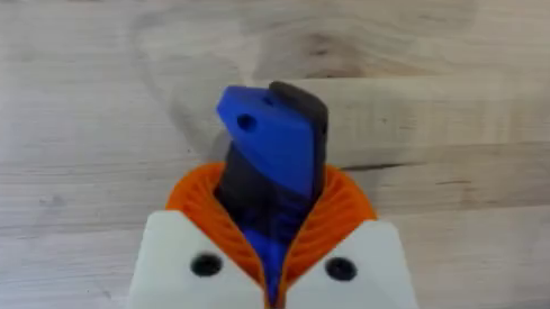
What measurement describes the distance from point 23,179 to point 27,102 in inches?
1.86

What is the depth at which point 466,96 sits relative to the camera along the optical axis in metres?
0.28

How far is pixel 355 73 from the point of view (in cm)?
26.2

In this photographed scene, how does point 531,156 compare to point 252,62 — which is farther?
point 531,156

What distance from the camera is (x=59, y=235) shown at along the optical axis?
0.26 metres

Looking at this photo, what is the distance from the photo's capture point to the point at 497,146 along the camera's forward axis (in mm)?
285

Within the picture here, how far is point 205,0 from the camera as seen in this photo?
9.49 inches

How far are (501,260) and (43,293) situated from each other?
1.040 ft

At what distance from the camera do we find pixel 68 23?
233mm

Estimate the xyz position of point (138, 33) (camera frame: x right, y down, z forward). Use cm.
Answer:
(-8.0, -7.1, 24.0)

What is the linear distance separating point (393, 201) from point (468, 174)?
55 mm

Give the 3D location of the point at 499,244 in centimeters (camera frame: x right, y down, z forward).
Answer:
(16.1, 6.5, 30.0)

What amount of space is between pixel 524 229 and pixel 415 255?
8.2 cm

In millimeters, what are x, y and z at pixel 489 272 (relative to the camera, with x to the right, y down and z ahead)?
(156, 86, 303)

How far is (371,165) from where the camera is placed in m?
0.28

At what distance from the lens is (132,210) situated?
0.850 feet

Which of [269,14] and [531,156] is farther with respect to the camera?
[531,156]

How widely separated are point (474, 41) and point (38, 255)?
310mm

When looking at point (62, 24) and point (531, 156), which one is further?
point (531, 156)

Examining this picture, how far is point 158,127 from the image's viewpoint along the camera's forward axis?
0.25 meters

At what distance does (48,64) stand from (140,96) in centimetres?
5.4
